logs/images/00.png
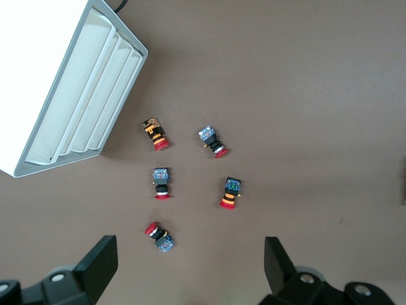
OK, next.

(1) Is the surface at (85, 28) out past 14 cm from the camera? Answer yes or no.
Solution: Yes
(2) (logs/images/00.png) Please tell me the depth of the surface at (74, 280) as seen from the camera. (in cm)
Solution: 10.6
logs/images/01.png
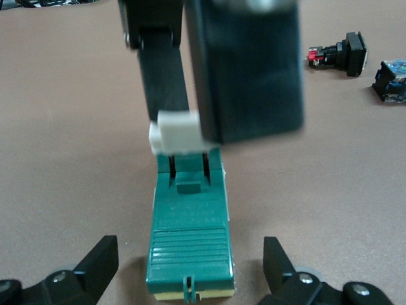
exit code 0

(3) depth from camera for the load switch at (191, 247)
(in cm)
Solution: 12.8
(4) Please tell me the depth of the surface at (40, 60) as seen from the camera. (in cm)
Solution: 37.5
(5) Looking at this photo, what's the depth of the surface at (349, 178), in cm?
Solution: 18.9
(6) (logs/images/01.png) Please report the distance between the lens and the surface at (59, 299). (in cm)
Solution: 9.1
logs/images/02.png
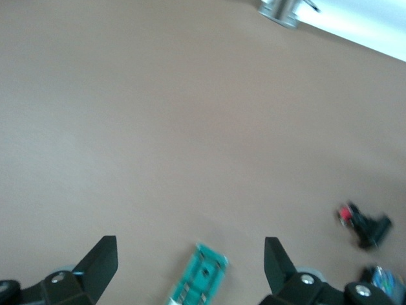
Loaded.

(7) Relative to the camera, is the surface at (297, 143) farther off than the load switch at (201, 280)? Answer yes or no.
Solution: Yes
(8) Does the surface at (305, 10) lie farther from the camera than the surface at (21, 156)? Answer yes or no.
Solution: Yes
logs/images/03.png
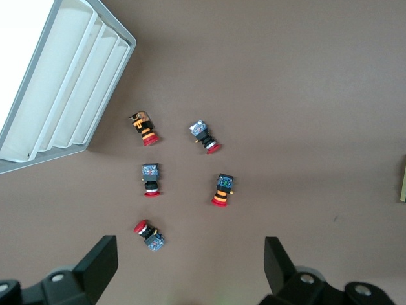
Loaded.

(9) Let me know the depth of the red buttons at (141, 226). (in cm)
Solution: 62.2
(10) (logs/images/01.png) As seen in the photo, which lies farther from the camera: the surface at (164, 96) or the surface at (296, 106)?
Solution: surface at (164, 96)
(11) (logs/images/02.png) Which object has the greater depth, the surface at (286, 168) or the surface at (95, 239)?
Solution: surface at (286, 168)
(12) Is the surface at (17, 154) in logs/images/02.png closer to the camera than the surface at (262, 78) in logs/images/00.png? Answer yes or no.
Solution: Yes
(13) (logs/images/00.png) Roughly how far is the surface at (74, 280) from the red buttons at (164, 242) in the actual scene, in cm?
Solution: 56.6
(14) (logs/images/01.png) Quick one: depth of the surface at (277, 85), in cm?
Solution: 7.8
